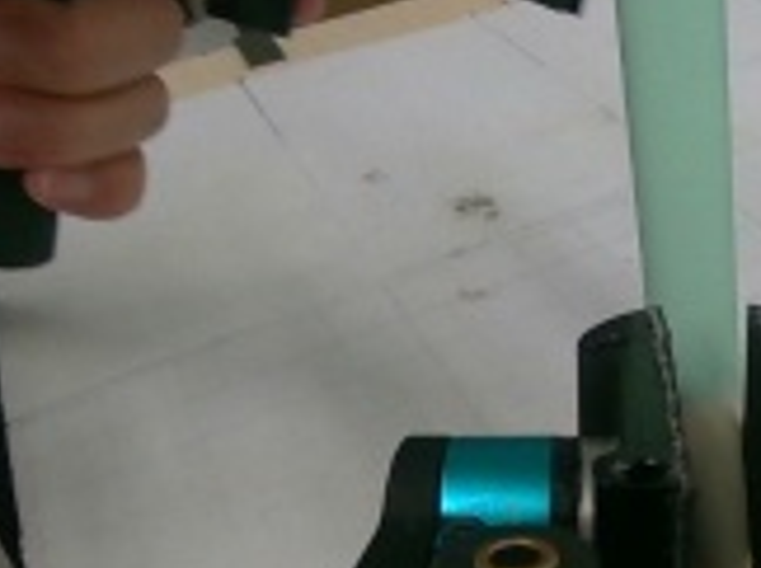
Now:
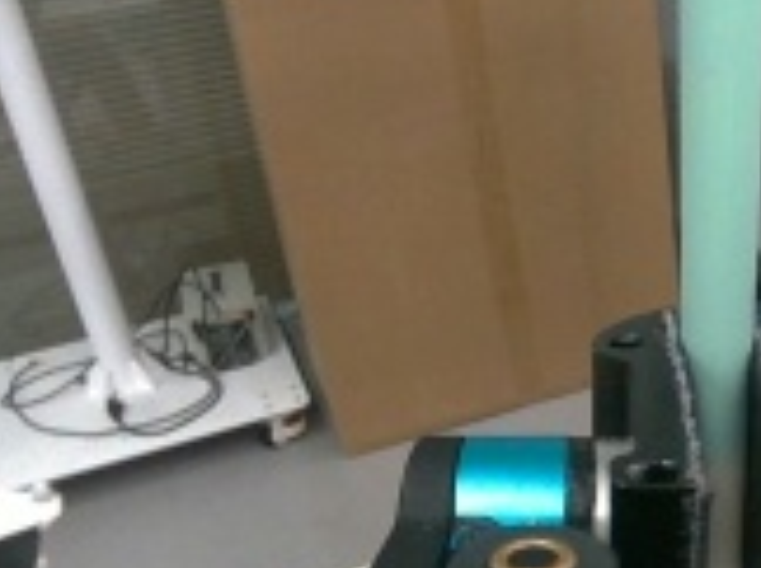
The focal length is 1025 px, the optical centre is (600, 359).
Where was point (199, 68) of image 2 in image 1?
out of view
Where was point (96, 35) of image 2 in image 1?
out of view
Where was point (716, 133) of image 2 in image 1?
moved
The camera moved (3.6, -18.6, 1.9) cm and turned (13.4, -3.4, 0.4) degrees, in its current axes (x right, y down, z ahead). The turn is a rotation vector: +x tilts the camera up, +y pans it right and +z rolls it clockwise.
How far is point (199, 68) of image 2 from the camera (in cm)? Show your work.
Match in image 1: out of view, so can't triangulate
Estimated depth ≈ 220.3 cm
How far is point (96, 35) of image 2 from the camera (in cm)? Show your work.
Match in image 1: out of view, so can't triangulate
Estimated depth ≈ 209.3 cm
